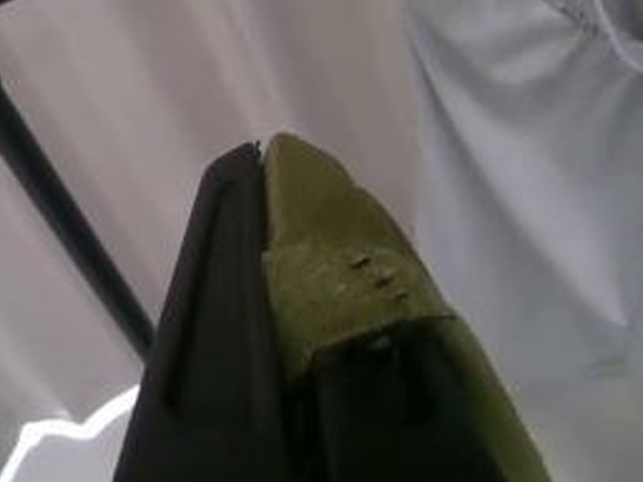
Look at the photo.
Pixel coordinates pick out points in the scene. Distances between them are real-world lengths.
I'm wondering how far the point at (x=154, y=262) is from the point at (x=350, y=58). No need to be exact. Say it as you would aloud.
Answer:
Forty-eight centimetres.
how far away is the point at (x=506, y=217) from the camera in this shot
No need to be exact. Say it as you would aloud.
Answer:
Sixty-seven centimetres.
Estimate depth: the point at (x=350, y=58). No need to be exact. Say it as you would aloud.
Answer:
One hundred twenty-two centimetres.
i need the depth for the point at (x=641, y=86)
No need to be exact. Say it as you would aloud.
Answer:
Fifty-one centimetres.
